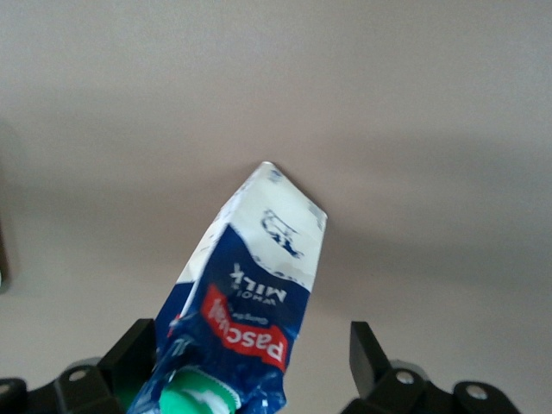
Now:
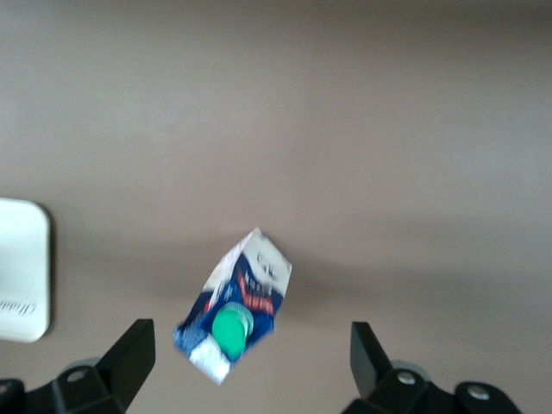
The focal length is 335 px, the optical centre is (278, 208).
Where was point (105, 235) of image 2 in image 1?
[56, 165]
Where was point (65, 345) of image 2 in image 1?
[26, 305]
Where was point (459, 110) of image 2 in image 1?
out of view
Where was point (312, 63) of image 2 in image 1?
out of view
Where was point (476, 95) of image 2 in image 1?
out of view
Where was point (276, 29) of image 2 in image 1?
out of view
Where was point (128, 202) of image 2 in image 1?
[82, 116]
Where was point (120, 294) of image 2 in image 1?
[87, 248]
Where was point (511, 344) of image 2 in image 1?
out of view
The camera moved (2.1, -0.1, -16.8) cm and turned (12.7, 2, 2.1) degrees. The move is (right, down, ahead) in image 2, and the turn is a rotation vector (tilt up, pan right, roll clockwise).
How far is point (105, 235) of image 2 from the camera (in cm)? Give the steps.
In image 1: (56, 165)
Lens distortion: small
With the camera's turn undone = (56, 165) rotated by (-12.7, -2, -2.1) degrees = (39, 248)
Parallax in x = 39 - 105 = -66 px
Pixels from centre = 39 - 278 = -239 px
Depth = (focal length * move right - pixels from centre * move ahead) / parallax = (335 * 2.1 - (-239) * (-16.8)) / (-66) = (703.5 - 4015.2) / (-66) = -3311.7 / (-66) = 50.2 cm
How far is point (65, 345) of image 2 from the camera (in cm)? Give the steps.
In image 1: (26, 305)
Lens distortion: small
With the camera's turn undone = (26, 305) rotated by (-12.7, -2, -2.1) degrees = (-14, 408)
Parallax in x = -14 - 65 = -79 px
Pixels from centre = -14 - 278 = -292 px
Depth = (focal length * move right - pixels from centre * move ahead) / parallax = (335 * 2.1 - (-292) * (-16.8)) / (-79) = (703.5 - 4905.6) / (-79) = -4202.1 / (-79) = 53.2 cm
